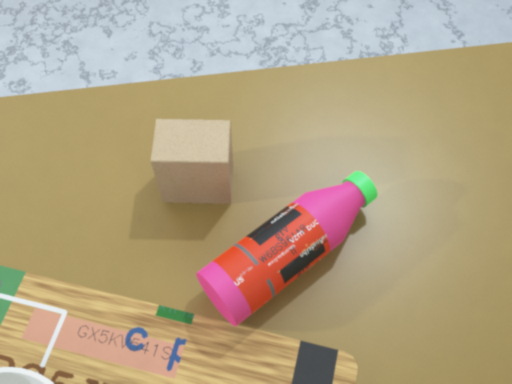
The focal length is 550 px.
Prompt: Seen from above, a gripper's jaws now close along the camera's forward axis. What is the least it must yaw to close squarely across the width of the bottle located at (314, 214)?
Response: 39°

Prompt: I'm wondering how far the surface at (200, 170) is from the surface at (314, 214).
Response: 4 inches

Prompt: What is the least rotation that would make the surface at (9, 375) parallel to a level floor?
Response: 81°

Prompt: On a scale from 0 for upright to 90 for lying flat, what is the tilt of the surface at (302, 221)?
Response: 89°

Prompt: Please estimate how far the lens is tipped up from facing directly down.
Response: 29°

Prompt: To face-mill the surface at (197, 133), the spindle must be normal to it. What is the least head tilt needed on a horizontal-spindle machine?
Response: 90°

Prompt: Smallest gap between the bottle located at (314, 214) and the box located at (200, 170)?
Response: 2 inches

